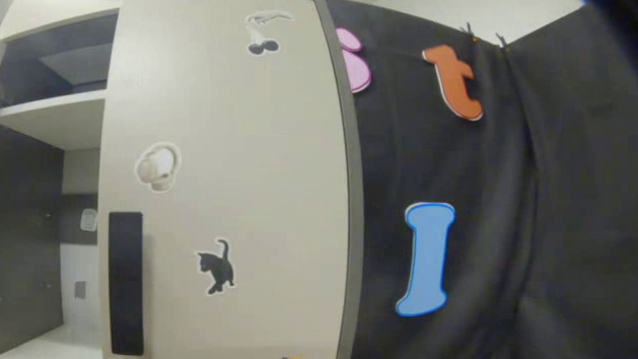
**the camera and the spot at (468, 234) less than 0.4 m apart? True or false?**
False

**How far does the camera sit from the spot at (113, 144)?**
0.319 m

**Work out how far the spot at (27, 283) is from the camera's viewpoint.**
0.410 m

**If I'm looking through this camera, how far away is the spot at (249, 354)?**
0.317 m

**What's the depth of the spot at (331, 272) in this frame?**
0.361 m

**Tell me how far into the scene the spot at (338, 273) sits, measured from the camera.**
0.363 m

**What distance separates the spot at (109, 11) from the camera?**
0.381 m

